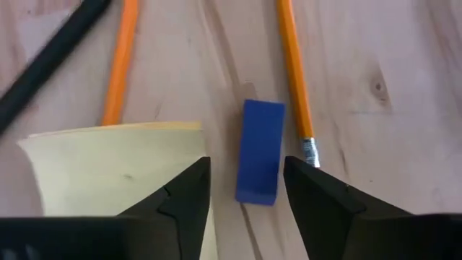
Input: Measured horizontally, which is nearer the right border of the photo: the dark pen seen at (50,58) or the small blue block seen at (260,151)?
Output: the small blue block
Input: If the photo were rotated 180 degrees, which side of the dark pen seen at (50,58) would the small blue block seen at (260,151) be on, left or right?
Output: left
